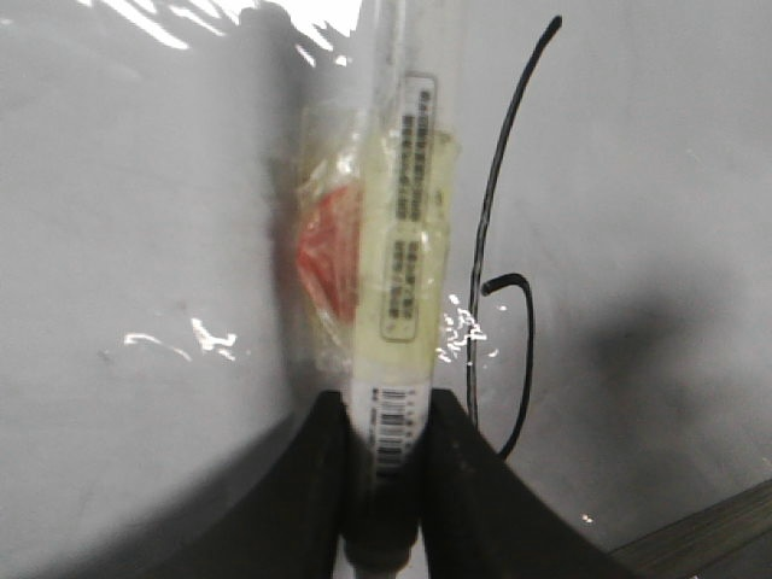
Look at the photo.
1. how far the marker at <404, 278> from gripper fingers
3.5 cm.
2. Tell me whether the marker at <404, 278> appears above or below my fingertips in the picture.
Above.
